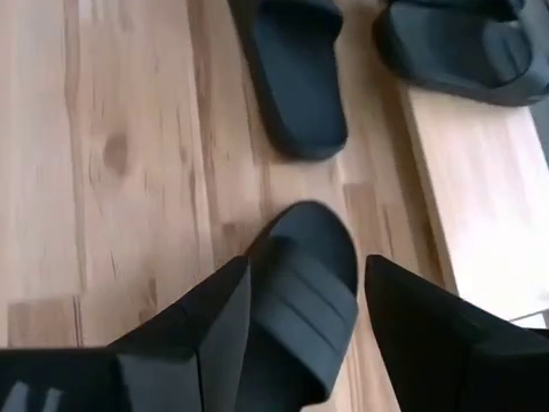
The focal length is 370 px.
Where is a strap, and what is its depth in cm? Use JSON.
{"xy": [305, 303], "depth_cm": 24.2}
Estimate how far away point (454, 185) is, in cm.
35.6
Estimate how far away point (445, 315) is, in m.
0.069
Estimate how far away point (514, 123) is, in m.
0.425
